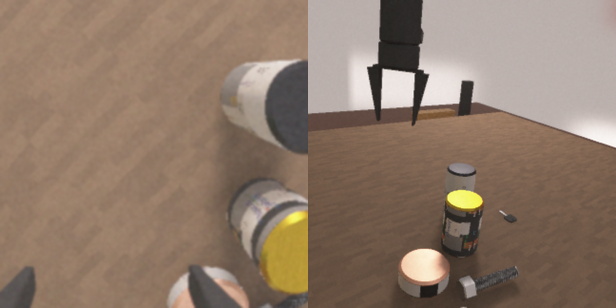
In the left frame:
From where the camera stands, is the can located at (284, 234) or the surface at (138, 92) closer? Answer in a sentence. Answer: Of the can located at (284, 234) and the surface at (138, 92), the shallower in depth is the can located at (284, 234).
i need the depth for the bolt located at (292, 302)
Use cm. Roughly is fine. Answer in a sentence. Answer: From the viewpoint of this photo, the bolt located at (292, 302) is 41 cm away.
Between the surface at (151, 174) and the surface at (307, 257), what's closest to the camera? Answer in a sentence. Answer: Comparing the surface at (151, 174) and the surface at (307, 257), the smaller distance from the camera belongs to the surface at (307, 257).
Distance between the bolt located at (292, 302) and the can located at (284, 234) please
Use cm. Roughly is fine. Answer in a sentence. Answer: The distance separating the bolt located at (292, 302) and the can located at (284, 234) is roughly 16 cm.
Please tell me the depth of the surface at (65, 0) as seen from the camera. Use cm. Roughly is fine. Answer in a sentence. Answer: The surface at (65, 0) lies at roughly 35 cm from the camera.
